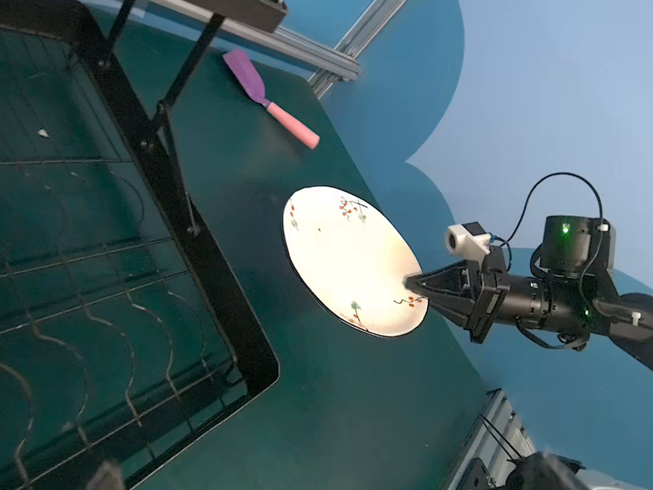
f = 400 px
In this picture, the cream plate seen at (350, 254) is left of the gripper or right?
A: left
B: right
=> B: right
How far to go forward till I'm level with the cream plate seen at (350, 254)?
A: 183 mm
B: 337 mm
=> B: 337 mm
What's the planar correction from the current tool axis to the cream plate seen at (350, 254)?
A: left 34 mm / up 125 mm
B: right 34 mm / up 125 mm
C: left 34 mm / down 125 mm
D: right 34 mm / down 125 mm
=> D: right 34 mm / down 125 mm
